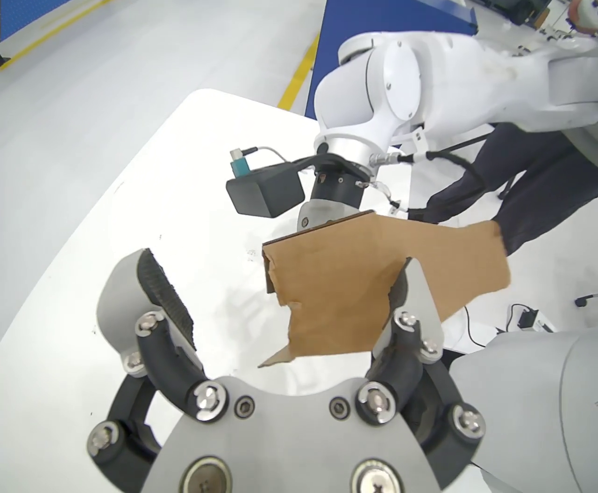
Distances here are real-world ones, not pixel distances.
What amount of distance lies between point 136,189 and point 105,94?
1.728m

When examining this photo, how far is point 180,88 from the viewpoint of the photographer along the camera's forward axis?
1.571m

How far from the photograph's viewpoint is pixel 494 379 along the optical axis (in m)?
0.276

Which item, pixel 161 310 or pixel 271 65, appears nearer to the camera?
pixel 161 310

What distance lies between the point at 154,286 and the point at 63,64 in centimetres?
271.3

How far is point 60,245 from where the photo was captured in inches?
39.87

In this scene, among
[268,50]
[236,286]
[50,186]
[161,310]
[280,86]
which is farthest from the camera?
[268,50]

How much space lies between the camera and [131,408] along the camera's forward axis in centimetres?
6.9

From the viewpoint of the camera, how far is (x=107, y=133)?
4.326 feet

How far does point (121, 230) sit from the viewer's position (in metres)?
0.391

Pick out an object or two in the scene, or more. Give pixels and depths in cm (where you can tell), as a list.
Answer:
- carton (354, 279)
- table (139, 164): 45.2 cm

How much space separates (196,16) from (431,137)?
3.039m

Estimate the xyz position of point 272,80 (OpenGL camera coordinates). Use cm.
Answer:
(-14.7, 136.6, -173.8)

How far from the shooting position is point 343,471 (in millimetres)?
47

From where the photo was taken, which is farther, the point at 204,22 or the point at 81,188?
the point at 204,22

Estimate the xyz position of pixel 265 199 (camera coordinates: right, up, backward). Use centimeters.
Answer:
(-1.7, 3.6, -15.1)

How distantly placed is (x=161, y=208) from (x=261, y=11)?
3.067m

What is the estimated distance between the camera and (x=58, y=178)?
115.1 cm
